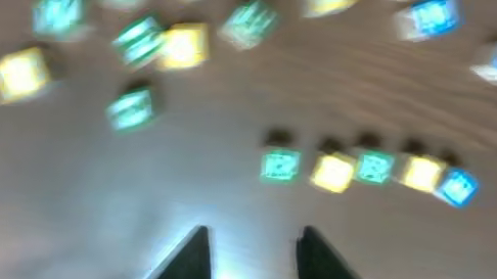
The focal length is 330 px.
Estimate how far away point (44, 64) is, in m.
0.29
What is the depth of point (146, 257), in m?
0.34
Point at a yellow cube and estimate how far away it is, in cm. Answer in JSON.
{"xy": [332, 176], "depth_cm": 32.0}
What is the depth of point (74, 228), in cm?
32.5
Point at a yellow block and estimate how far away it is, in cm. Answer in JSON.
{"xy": [423, 169], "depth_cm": 33.2}
